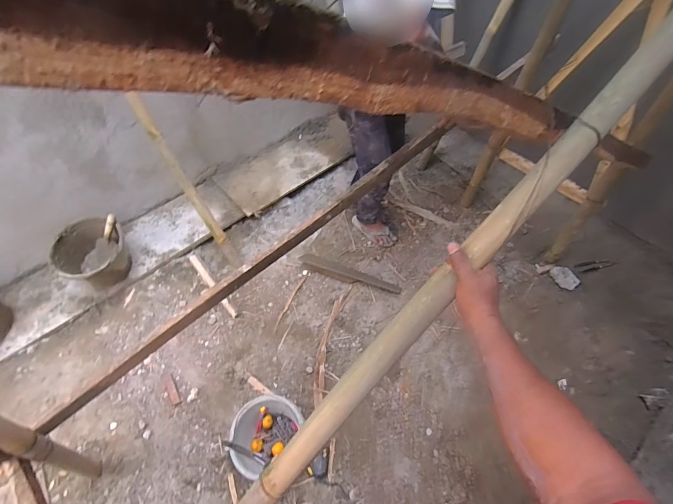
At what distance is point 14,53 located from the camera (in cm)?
12.3

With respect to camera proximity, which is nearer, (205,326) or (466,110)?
(466,110)

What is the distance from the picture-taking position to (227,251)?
1.73 m

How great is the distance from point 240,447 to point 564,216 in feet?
5.78

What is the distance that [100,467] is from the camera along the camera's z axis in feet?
4.13

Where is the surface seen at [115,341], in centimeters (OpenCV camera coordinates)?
(-94.9, 38.4, 154.8)

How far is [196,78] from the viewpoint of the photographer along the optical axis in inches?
6.55

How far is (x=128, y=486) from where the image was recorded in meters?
1.24

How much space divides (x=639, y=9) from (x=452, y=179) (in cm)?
109.1

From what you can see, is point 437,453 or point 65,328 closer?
point 437,453

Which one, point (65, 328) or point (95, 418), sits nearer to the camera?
point (95, 418)

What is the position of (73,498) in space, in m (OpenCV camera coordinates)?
(-0.882, 0.830, 1.210)

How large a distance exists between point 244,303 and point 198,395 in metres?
0.43

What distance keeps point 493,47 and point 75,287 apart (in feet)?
7.63

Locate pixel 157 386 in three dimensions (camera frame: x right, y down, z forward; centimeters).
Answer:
(-71.7, 53.7, 144.1)

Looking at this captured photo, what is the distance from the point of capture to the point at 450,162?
2131mm

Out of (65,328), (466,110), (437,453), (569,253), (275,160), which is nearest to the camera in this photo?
(466,110)

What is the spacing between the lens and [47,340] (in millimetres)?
1499

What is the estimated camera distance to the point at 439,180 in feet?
6.85

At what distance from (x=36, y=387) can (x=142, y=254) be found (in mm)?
655

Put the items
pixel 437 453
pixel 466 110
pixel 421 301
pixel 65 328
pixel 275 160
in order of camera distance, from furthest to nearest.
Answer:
1. pixel 275 160
2. pixel 65 328
3. pixel 437 453
4. pixel 421 301
5. pixel 466 110

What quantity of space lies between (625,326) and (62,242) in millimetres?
2463

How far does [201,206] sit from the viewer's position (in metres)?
1.60
